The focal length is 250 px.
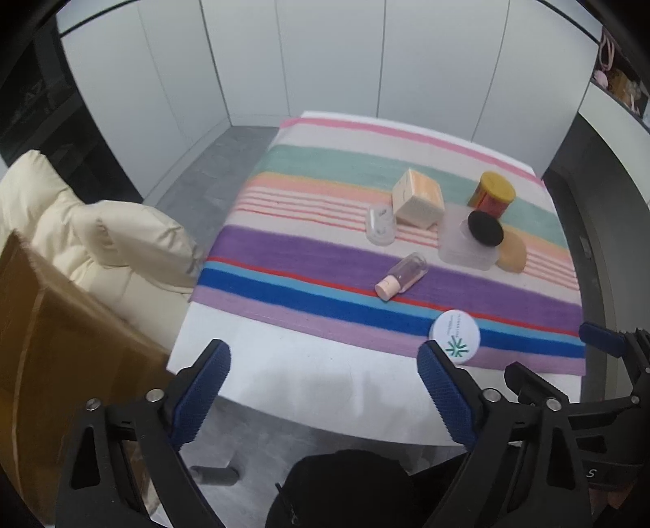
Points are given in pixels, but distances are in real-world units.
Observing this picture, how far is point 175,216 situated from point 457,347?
112.4 cm

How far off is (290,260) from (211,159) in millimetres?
1165

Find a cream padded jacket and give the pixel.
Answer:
[101,240]

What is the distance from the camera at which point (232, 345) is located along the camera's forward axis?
0.238 meters

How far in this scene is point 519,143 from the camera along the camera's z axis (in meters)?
0.762

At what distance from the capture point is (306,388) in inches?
8.57

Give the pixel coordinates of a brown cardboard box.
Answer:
[61,349]

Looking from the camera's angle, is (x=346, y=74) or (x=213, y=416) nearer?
(x=213, y=416)

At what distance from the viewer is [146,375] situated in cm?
19.7

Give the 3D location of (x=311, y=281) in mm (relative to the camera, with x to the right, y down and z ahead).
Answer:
(-13, 7, 269)

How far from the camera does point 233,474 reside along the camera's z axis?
0.482 m

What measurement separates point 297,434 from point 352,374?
484 mm

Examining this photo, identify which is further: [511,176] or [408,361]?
[511,176]

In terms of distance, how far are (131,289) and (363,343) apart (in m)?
0.372

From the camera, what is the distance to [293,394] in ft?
0.707

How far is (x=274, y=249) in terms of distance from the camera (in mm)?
290

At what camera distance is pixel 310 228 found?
0.303 m

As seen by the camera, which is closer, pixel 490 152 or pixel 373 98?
pixel 490 152

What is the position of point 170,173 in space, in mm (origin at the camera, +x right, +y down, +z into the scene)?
(-769, -510, 1010)
